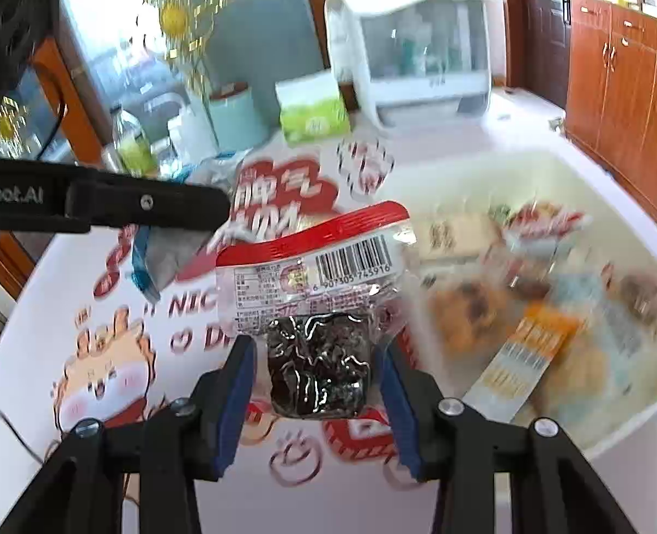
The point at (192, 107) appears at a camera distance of 23.2 inches.
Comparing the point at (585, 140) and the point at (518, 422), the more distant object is the point at (585, 140).
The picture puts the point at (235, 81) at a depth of 25.5 inches.
